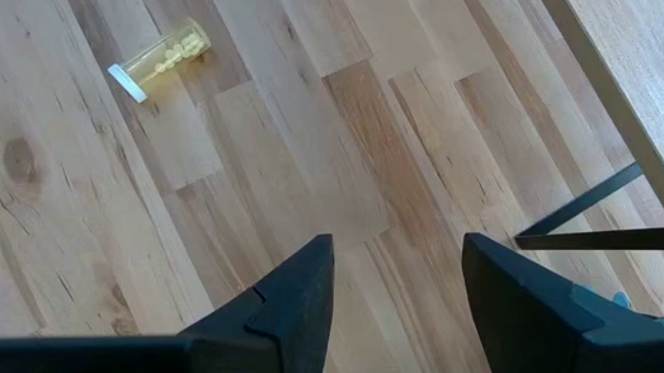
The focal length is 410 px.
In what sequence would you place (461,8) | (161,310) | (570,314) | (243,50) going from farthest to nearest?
(461,8) → (243,50) → (161,310) → (570,314)

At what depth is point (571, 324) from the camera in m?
0.06

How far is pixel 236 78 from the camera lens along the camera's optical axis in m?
0.29

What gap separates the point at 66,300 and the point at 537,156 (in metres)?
0.33

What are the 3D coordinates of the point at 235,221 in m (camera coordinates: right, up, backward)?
(-0.063, -0.023, -0.277)

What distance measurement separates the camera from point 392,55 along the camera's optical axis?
11.97 inches

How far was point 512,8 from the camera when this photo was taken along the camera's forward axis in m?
0.32

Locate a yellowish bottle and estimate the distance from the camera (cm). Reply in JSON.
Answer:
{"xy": [159, 55], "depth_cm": 28.8}

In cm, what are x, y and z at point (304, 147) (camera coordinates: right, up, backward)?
(-1.9, 2.7, -28.8)

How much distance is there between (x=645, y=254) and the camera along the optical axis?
0.990ft

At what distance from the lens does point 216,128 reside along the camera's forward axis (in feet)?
0.93

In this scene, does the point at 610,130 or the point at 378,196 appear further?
the point at 610,130

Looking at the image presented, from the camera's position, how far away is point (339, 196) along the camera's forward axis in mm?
286

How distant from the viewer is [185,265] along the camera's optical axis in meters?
0.27

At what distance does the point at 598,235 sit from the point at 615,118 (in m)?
0.07

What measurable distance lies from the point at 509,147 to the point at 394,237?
0.374 ft

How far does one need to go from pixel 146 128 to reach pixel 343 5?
165 mm
